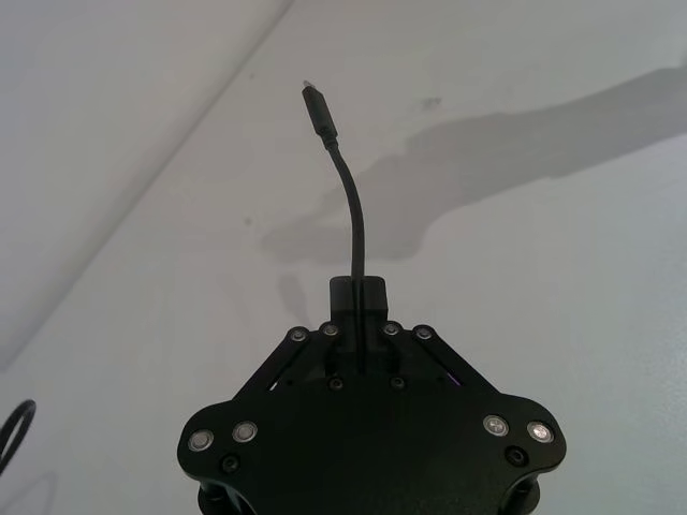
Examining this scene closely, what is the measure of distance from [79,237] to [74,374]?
175 millimetres

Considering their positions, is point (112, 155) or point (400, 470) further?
point (112, 155)

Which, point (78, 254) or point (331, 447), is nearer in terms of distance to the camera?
point (331, 447)

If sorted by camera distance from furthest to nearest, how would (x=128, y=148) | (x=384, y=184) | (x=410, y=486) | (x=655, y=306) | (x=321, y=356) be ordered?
(x=128, y=148) → (x=384, y=184) → (x=655, y=306) → (x=321, y=356) → (x=410, y=486)

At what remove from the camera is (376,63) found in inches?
18.16

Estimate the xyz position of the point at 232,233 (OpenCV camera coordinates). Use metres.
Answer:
(-0.110, -0.026, 0.422)

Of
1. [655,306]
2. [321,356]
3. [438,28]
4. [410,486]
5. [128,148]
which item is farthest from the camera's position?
[128,148]

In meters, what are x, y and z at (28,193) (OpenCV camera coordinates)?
(-0.341, -0.071, 0.453)

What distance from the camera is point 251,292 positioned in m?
0.358

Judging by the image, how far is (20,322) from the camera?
1.457ft

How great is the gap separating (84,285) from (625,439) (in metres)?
0.527

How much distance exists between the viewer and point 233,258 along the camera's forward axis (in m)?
0.399

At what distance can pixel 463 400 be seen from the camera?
11.5 cm

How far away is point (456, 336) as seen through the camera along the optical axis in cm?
25.2

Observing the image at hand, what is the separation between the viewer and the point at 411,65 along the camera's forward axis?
428 millimetres

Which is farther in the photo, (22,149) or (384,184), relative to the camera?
(22,149)

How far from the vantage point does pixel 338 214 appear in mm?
365

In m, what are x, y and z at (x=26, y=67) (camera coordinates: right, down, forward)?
(-0.346, -0.210, 0.458)

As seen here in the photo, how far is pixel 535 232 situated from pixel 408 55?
0.268 metres

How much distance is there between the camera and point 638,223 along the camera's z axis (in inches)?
9.65

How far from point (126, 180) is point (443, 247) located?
1.510 ft

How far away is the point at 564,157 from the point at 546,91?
2.90 inches

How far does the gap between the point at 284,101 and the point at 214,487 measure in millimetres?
498
